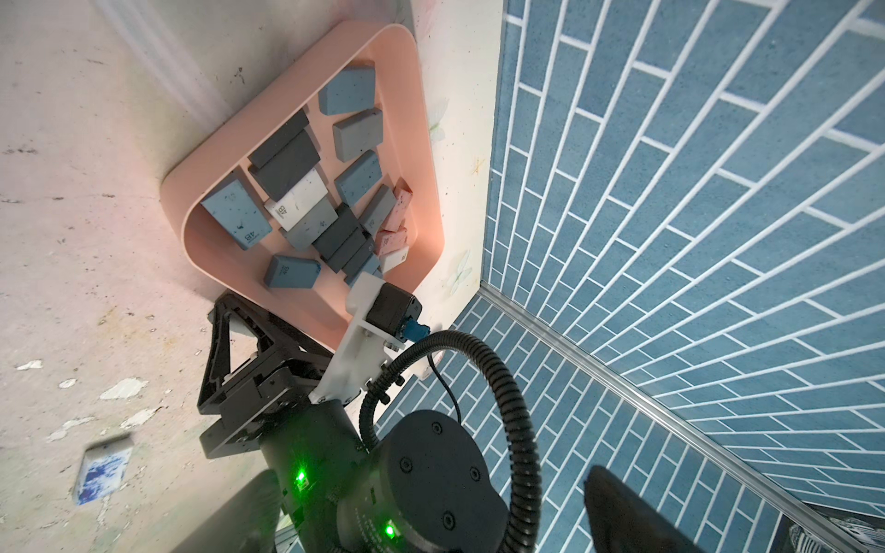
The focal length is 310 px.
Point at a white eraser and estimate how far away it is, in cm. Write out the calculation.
Position in the image: (305, 194)
Endpoints: (274, 218), (320, 178)
Size in the image = sqrt((320 - 274)^2 + (218 - 178)^2) = 61 px
Real size: about 4.4 cm
Depth = focal length * real size / size in the image = 310 * 4.4 / 61 = 22.4 cm
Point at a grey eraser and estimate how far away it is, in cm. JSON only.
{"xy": [357, 133], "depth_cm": 24.3}
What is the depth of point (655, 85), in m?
0.314
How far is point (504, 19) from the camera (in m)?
0.358
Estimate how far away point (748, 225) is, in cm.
34.8
